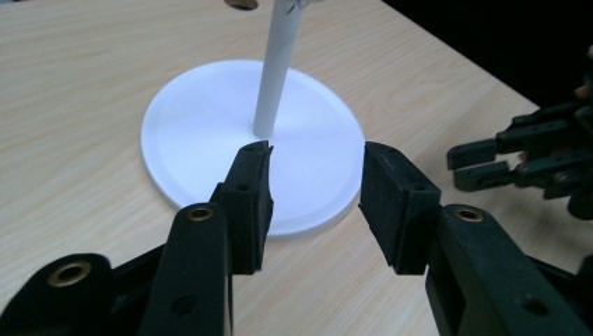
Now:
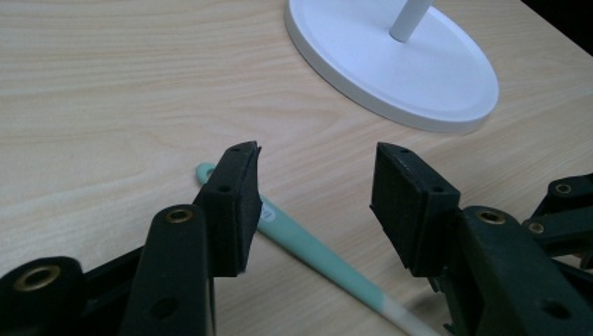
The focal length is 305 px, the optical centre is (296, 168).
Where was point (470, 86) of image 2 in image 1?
[338, 164]
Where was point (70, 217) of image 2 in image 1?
out of view
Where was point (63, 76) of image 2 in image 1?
out of view
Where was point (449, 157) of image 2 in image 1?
[319, 260]
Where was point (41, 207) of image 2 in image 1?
out of view
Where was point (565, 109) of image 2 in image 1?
[440, 143]
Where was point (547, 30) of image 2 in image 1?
[426, 43]
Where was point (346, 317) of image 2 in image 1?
out of view
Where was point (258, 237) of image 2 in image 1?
out of view
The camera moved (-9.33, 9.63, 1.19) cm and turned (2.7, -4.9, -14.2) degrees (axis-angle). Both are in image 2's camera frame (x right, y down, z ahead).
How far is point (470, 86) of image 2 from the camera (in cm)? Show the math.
Match in image 1: (338, 164)
Lens distortion: small
Corrected for the turn = (338, 164) rotated by (-2.7, 4.9, 14.2) degrees = (363, 192)
Parallax in x = 363 - 470 = -107 px
Pixels from centre = 363 - 296 = 67 px
Depth = (focal length · move right - pixels from centre · move ahead) / parallax = (305 · (-9.33) - 67 · 1.19) / (-107) = (-2845.65 - 79.73) / (-107) = -2925.38 / (-107) = 27.3 cm
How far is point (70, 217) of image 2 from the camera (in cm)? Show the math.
Match in image 1: out of view, so can't triangulate
Depth ≈ 12.5 cm
